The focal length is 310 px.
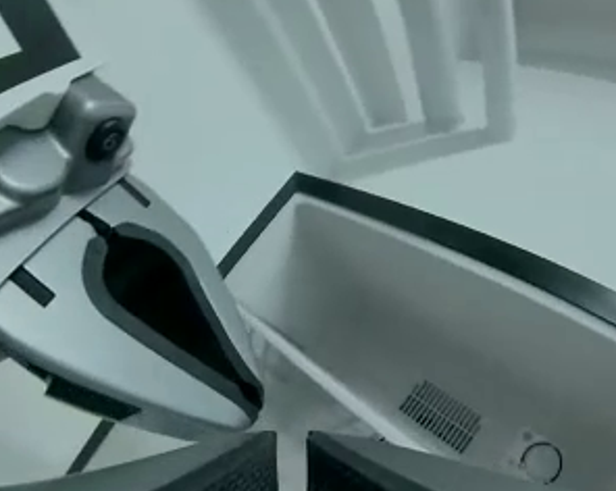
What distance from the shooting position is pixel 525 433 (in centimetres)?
26.4

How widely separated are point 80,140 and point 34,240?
3.2 cm

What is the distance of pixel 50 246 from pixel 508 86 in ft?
3.961

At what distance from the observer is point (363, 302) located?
0.376 meters

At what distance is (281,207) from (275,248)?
0.039 metres

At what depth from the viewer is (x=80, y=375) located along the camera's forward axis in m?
0.066

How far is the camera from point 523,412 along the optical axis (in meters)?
0.277

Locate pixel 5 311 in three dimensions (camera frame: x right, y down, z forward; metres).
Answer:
(-0.075, 0.014, 0.058)

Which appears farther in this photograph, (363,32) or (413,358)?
(363,32)

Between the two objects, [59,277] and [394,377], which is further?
[394,377]

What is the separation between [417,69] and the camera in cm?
106.5

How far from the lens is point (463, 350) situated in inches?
11.37

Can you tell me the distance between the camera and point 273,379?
1.179ft

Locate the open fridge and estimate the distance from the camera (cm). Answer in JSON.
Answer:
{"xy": [523, 336], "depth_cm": 19.4}

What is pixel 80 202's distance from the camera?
92 mm

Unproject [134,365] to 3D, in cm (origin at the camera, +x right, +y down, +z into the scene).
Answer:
(-5.1, 3.4, 8.0)

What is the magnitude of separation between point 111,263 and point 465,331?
269mm

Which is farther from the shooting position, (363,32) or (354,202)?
(363,32)
